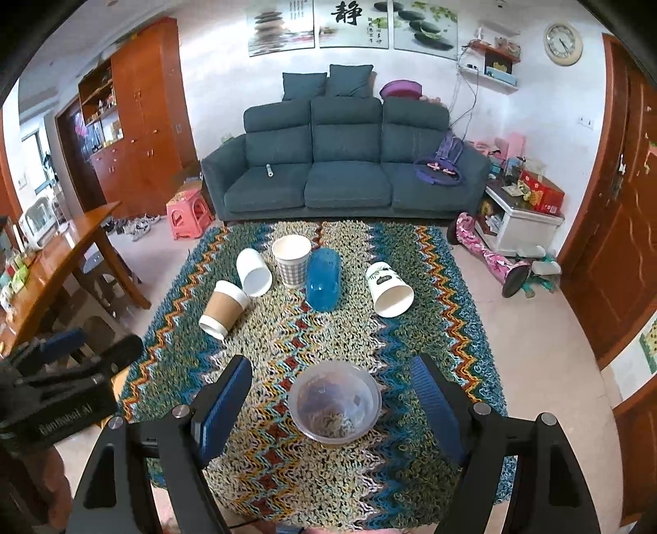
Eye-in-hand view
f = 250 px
From this vantage point, how far off is the spot at pixel (x=293, y=123)?
1: 319.6cm 2: 171.5cm

2

From this vantage point, how far off is the spot at pixel (x=286, y=292)?
1: 14.9cm 2: 26.9cm 3: 87.1cm 4: 48.4cm

4

From this vantage point, how far off is the spot at pixel (x=244, y=499)?
1: 6.7cm 2: 42.1cm 3: 22.8cm 4: 12.3cm

3

From this vantage point, how far off is the spot at pixel (x=359, y=241)?
1: 33.0cm 2: 59.6cm

2

From this vantage point, how far off is the spot at pixel (x=390, y=217)?
1: 96.6cm 2: 34.0cm 3: 162.8cm 4: 57.3cm

3

From this vantage point, how far off is the spot at pixel (x=464, y=319)?
1: 12.0cm 2: 42.5cm 3: 22.6cm 4: 6.4cm

2

